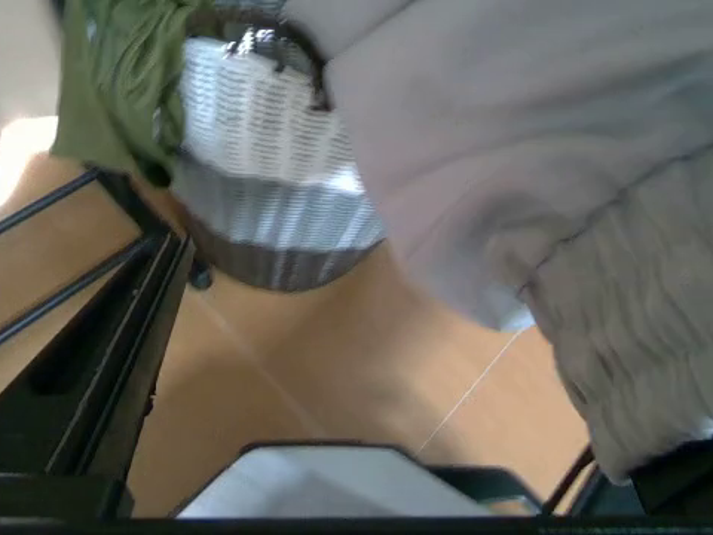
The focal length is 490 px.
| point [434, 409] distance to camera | 79.7 cm |
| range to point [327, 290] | 82.2 cm |
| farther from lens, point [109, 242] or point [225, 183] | point [109, 242] |
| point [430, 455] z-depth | 77.4 cm |
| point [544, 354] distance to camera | 89.9 cm |
